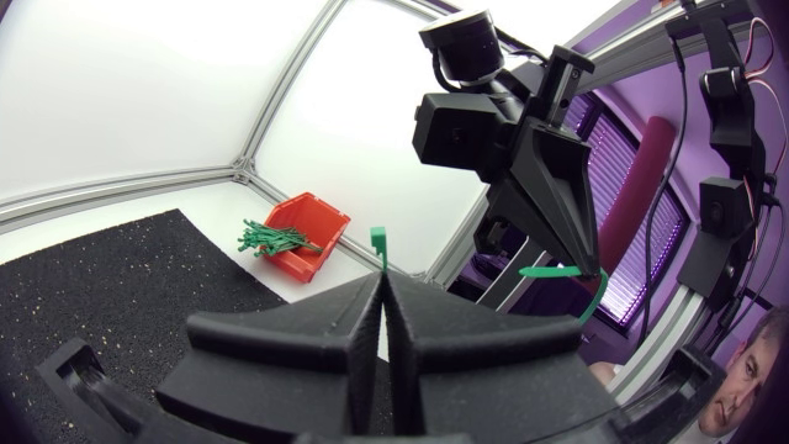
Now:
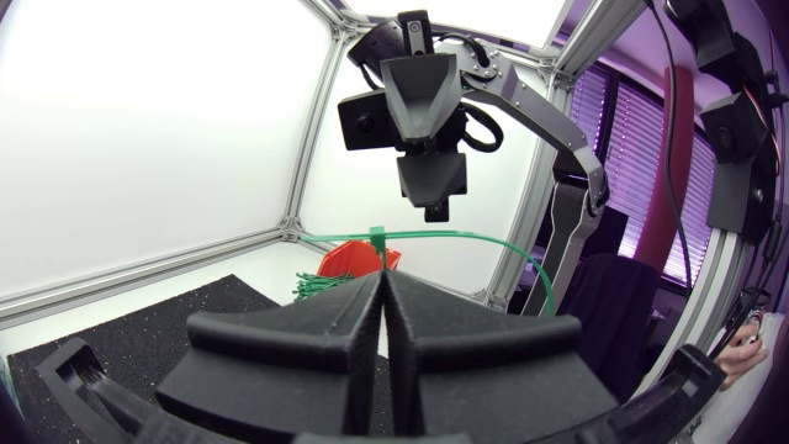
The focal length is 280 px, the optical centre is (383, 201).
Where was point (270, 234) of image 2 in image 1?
[222, 172]
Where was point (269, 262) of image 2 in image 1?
[216, 201]
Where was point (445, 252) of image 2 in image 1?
[394, 227]
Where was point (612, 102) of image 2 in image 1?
[588, 129]
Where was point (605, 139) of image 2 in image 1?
hidden
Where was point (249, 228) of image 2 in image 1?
[202, 163]
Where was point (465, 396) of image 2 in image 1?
on the gripper
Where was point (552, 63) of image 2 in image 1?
hidden
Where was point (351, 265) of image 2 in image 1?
[298, 220]
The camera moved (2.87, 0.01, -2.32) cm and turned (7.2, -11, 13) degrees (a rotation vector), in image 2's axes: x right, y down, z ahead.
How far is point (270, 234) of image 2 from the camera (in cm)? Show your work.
In image 1: (222, 172)
Lens distortion: too large to triangulate
Estimated depth ≈ 83.4 cm
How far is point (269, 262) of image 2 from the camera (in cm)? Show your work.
In image 1: (216, 201)
Lens distortion: too large to triangulate
Estimated depth ≈ 73.6 cm
